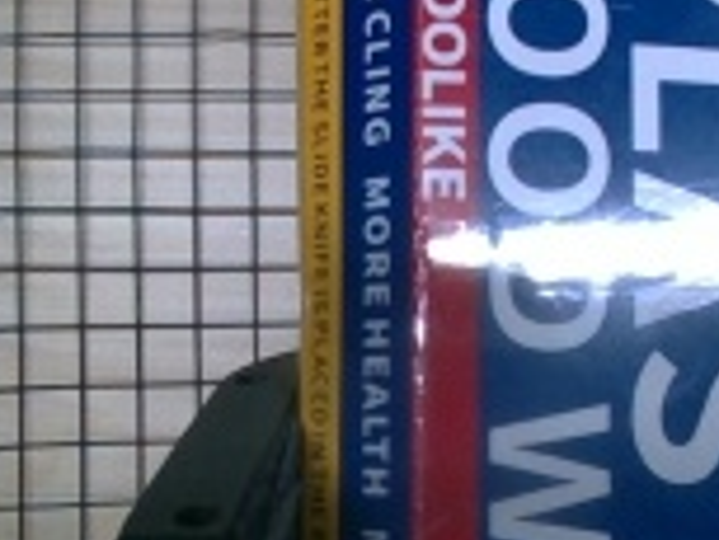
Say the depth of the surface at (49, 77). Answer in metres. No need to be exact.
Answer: Maybe 0.24 metres.
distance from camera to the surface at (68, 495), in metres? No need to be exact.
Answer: About 0.23 metres from the camera.
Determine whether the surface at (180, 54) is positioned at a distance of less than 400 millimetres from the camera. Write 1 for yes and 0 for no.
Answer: 1
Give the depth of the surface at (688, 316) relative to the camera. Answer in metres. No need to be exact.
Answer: Its depth is about 0.08 metres.
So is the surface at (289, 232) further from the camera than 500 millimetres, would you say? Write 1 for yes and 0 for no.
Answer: 0
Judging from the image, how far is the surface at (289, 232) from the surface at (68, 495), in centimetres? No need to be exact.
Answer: Around 8 centimetres, point to point.
